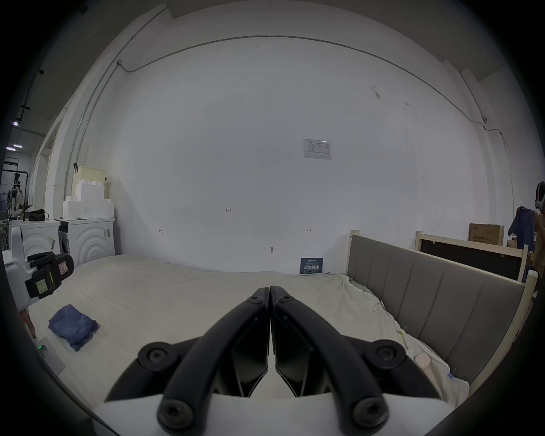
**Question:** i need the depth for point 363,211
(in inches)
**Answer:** I'd say 46.4 inches.

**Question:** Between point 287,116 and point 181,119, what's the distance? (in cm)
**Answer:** Close to 98.0 centimeters.

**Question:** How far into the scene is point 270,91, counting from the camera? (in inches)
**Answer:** Approximately 45.4 inches.

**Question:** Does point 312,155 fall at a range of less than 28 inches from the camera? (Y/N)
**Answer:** N

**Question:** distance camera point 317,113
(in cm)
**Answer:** It's 115.6 centimeters away.

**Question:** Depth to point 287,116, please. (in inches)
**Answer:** Depth: 45.7 inches.

